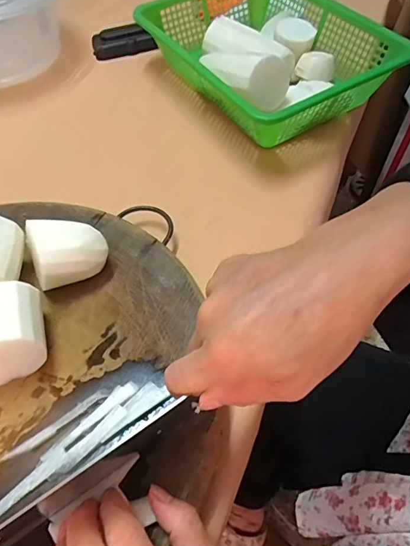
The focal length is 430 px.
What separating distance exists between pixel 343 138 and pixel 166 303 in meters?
0.341

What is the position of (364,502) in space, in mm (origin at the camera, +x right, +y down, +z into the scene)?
(129, 187, 357)

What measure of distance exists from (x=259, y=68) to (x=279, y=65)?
0.114 feet

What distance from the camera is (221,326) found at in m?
0.205

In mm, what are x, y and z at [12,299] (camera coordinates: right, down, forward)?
(-133, 18, 296)

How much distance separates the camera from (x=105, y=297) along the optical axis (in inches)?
13.93

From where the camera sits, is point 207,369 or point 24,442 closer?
point 207,369

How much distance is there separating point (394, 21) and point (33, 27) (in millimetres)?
676

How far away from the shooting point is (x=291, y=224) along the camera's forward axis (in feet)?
1.512

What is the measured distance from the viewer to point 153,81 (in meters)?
0.604

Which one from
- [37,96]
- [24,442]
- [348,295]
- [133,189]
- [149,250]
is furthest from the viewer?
[37,96]

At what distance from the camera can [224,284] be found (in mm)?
225

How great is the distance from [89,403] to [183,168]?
29.9cm

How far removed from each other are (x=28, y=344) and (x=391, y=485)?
298 mm

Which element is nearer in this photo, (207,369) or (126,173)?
(207,369)

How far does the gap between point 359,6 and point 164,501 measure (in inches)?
35.86

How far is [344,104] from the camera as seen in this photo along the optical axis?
522 mm

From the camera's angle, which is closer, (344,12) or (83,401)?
(83,401)

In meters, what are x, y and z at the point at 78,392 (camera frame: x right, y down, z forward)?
(-0.090, 0.085, 0.308)

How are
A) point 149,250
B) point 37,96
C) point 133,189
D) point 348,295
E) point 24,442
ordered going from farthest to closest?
point 37,96 > point 133,189 > point 149,250 > point 24,442 > point 348,295

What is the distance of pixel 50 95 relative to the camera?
0.618 meters

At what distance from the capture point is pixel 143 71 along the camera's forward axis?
0.618 m

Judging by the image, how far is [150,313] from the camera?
345 mm
